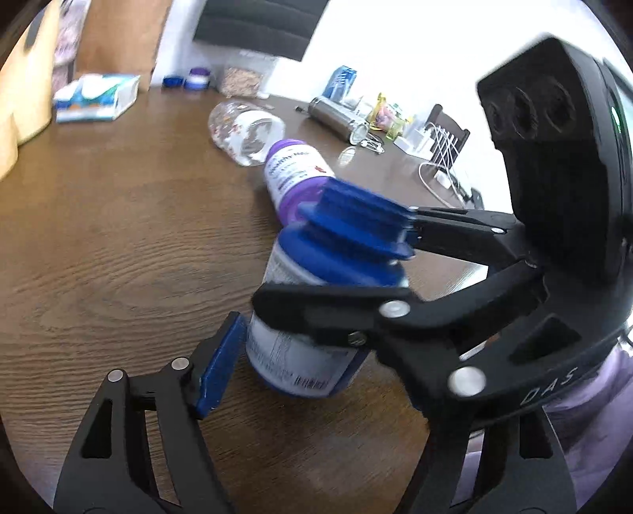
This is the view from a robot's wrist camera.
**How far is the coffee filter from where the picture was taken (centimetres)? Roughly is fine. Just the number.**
Coffee filter not found.

**Quick one: depth of the steel flask (centimetres)? Roughly is fine. Just the number.**
48

